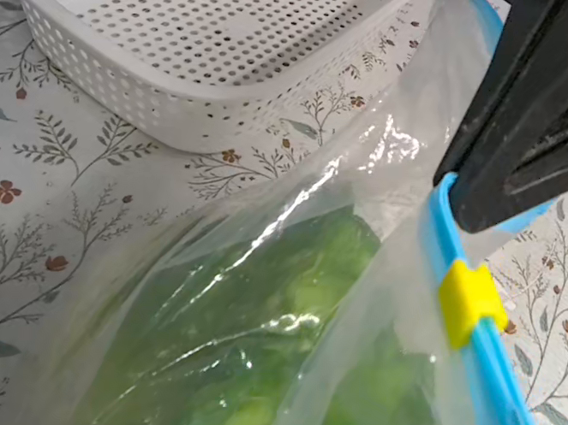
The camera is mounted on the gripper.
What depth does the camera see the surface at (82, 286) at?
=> 39.4 cm.
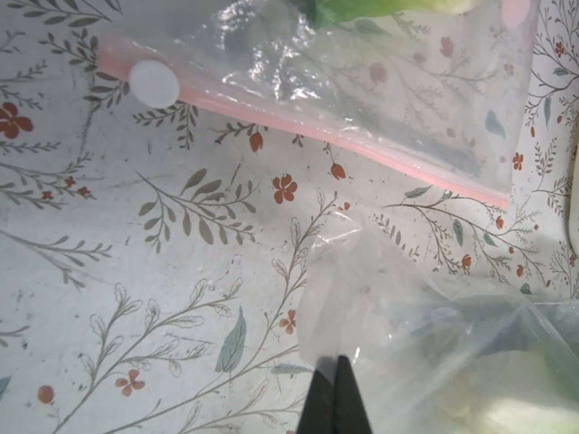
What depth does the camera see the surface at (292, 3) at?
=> 18.0 cm.
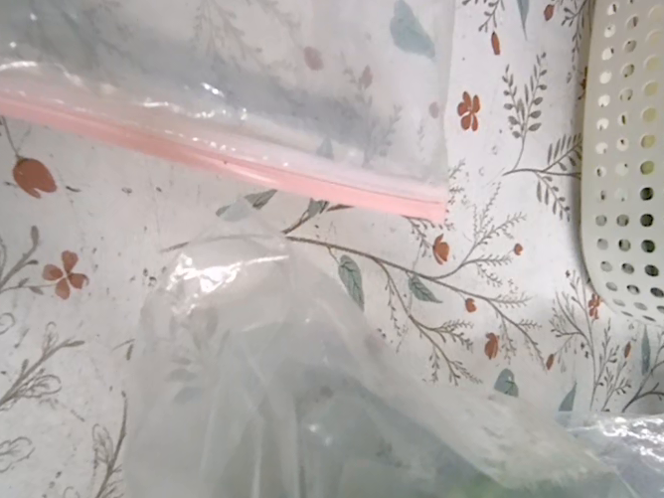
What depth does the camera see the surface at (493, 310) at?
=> 31.9 cm.
